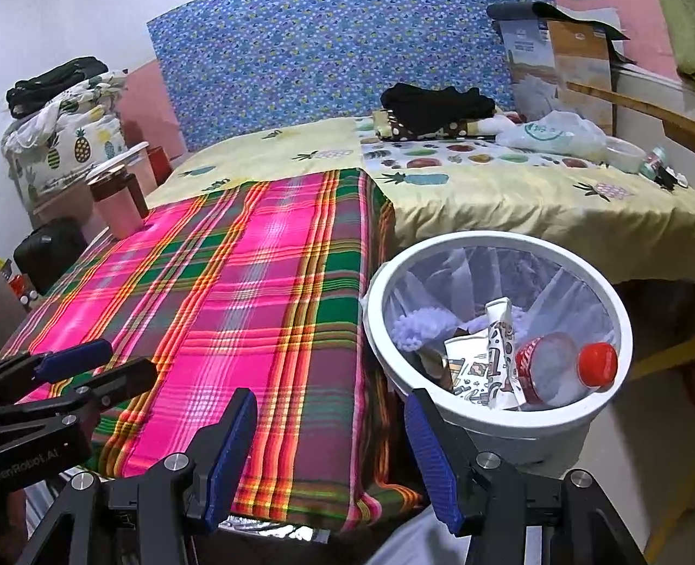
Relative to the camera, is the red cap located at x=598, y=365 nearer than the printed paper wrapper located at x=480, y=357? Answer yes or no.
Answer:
Yes.
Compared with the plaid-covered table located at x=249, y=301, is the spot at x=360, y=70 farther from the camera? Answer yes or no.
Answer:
Yes.
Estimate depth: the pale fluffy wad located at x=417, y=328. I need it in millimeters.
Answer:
The depth of the pale fluffy wad located at x=417, y=328 is 271 millimeters.
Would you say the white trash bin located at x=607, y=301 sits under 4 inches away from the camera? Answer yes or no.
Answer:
No.
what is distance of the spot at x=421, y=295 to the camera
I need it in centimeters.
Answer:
Measured from the camera, the spot at x=421, y=295 is 35.9 centimeters away.
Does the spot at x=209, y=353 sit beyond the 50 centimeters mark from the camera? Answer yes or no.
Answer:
No.
